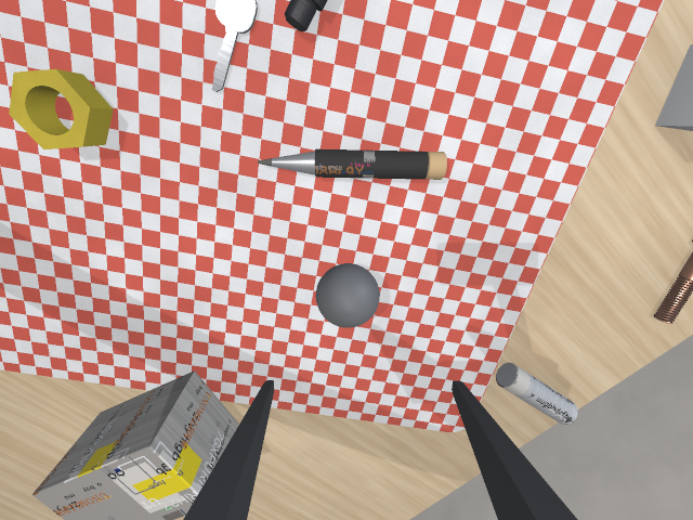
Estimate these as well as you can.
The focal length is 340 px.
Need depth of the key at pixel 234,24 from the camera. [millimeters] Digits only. 183
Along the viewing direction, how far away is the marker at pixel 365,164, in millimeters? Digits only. 199
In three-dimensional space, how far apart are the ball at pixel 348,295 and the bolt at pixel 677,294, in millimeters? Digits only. 240
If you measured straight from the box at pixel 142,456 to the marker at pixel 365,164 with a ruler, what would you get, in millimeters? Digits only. 228
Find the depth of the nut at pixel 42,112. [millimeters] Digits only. 192
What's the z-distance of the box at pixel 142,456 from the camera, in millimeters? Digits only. 212
